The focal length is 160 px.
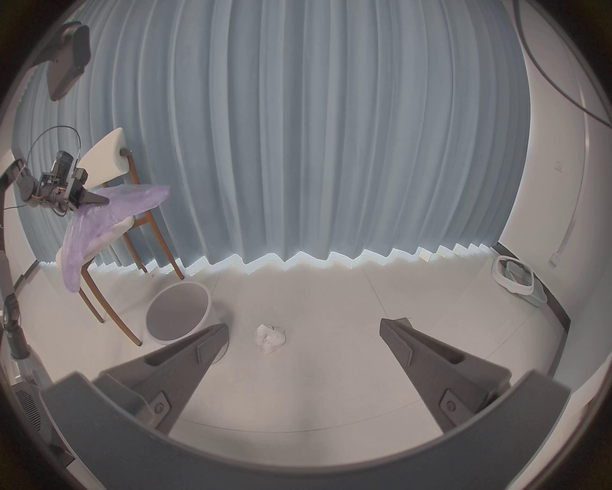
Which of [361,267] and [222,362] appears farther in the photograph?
[361,267]

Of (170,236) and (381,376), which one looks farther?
(170,236)

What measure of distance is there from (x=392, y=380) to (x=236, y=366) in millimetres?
512

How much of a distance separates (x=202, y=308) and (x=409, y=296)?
86.5 centimetres

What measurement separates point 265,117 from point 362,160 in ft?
1.424

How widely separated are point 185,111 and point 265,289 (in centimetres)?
82.4

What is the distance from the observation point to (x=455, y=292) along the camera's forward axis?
62.6 centimetres

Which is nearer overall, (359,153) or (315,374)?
(315,374)

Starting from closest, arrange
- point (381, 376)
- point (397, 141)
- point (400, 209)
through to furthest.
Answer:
point (381, 376) → point (397, 141) → point (400, 209)

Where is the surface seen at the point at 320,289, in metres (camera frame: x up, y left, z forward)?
(-0.195, -0.070, 0.727)

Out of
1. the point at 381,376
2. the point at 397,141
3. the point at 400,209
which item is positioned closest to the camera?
the point at 381,376

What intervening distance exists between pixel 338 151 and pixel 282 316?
2.249ft

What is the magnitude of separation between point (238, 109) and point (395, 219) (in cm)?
85.8

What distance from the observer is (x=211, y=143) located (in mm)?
573

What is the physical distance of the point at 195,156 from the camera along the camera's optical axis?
551 millimetres

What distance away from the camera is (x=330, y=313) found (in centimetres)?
62.2

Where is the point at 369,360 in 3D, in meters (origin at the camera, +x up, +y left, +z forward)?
(-0.381, -0.212, 0.457)

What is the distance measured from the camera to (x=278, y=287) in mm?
743

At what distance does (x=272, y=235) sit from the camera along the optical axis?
855mm

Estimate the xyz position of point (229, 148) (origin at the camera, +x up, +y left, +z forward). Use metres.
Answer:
(0.365, 0.285, 0.533)

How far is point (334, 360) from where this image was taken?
1.543 feet

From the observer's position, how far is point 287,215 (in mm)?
736

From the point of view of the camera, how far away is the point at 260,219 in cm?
79.2
